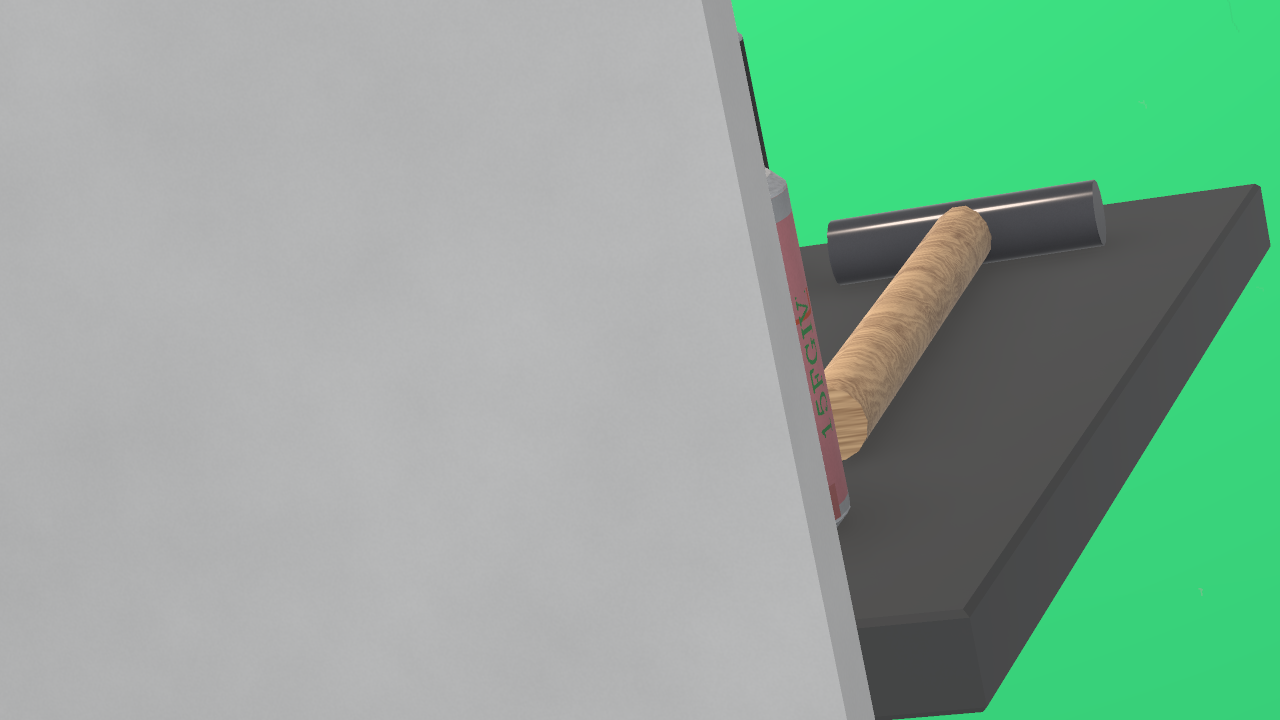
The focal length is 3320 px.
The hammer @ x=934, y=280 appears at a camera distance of 123.3 centimetres.
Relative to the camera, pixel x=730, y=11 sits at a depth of 74.3 centimetres.
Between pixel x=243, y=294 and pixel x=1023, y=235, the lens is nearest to pixel x=243, y=294.
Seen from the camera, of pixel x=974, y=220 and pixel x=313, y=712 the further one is pixel x=974, y=220.
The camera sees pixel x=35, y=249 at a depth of 79.5 centimetres.
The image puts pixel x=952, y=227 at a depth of 130.8 centimetres.
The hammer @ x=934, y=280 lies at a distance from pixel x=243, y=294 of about 49.6 centimetres.
